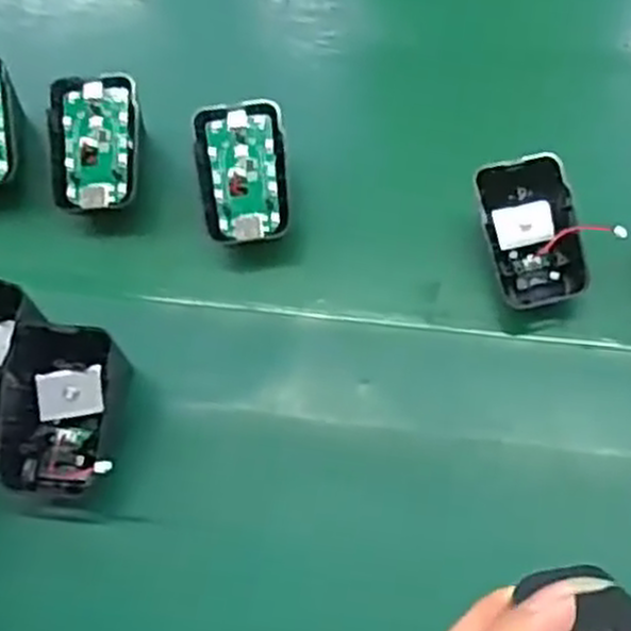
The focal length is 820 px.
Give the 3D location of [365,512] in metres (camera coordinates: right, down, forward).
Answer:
(0.024, 0.086, 0.361)

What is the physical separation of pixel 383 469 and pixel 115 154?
0.685 ft

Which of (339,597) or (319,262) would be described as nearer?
(339,597)

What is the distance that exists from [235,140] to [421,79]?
378mm

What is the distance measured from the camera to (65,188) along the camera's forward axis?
43.1 centimetres

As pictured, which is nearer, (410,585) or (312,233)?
(410,585)

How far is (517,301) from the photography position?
1.237ft

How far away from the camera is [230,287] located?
0.426m

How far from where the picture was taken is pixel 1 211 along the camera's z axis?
18.50 inches

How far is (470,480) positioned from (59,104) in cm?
27.7

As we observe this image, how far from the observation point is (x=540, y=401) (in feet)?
1.163

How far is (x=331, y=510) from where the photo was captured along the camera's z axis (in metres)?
0.365

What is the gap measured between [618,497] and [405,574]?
0.317ft

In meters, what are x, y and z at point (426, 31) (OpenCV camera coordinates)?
(0.101, -0.255, 0.722)

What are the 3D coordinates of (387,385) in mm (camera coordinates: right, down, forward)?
(34, 32, 373)

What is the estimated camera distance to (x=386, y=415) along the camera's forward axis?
368mm

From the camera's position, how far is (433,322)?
0.388 meters

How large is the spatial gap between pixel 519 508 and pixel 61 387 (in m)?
0.203

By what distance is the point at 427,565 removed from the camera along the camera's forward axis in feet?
1.150

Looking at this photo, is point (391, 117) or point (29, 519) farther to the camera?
point (391, 117)

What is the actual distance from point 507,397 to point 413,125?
0.456 meters
